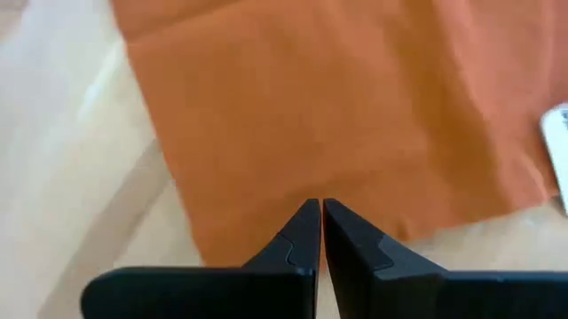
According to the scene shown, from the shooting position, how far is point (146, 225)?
0.115 metres

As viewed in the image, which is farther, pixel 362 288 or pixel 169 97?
pixel 169 97

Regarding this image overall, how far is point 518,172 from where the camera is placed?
4.67 inches

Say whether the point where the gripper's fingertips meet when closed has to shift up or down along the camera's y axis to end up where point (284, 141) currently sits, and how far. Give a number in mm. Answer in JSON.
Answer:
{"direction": "up", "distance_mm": 28}

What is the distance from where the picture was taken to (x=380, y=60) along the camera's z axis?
118mm

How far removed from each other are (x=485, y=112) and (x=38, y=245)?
18.7 centimetres

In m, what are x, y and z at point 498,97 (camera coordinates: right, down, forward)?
(0.088, -0.027, 0.118)

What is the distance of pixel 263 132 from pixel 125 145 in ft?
0.184

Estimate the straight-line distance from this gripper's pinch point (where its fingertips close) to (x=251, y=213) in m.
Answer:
0.025

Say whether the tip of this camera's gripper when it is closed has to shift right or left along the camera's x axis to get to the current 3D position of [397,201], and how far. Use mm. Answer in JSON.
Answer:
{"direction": "right", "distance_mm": 35}

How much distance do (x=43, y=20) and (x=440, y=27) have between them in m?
0.163

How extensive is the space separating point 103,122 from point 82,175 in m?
0.023

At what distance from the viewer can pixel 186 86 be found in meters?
0.116

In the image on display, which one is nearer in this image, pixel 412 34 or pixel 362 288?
pixel 362 288

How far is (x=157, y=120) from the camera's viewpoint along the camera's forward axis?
0.116m

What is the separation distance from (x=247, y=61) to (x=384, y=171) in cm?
7.2

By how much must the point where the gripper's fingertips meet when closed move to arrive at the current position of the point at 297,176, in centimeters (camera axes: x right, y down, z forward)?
(-0.6, -1.3, 0.6)

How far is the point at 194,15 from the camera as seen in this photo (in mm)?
118

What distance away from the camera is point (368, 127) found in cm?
11.7

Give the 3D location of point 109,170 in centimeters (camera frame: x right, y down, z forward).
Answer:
(-7.1, 0.3, 11.5)

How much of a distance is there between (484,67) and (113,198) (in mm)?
162

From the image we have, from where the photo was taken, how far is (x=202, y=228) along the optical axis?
0.377 feet

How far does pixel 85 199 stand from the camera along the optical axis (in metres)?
0.114

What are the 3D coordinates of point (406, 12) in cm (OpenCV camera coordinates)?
(5.0, -6.3, 11.9)
